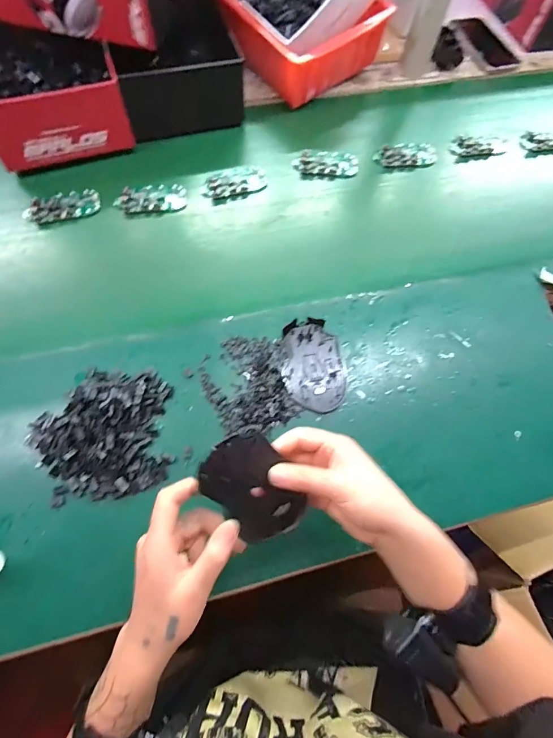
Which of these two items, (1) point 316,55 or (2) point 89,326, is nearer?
(2) point 89,326

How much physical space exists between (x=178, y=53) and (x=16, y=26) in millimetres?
233

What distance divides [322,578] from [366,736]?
0.201 metres

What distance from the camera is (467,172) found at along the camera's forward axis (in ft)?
2.001

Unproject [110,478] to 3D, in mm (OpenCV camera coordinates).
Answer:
(-174, 115, 384)

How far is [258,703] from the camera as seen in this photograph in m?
0.321

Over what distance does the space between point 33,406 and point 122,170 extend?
391mm

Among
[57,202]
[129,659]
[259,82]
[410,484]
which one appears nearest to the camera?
[129,659]

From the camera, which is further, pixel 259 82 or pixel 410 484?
pixel 259 82

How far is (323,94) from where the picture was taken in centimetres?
64.5

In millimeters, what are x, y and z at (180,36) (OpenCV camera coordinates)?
(-153, -530, 585)

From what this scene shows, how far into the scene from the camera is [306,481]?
1.000 ft

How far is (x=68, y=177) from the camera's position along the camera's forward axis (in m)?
0.564

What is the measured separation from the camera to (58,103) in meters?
0.482

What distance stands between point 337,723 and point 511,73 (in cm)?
100.8

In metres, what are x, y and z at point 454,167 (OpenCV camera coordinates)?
(0.297, -0.336, 0.611)

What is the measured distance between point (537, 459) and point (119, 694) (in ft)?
1.548

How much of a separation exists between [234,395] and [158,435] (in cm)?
9.5

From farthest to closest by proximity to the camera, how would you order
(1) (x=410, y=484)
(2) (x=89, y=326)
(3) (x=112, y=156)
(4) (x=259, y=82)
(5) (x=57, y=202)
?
(4) (x=259, y=82)
(3) (x=112, y=156)
(5) (x=57, y=202)
(2) (x=89, y=326)
(1) (x=410, y=484)

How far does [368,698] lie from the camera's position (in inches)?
13.56

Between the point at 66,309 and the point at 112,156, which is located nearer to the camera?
the point at 66,309

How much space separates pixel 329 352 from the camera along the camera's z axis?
1.502ft

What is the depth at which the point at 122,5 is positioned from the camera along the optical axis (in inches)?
18.88
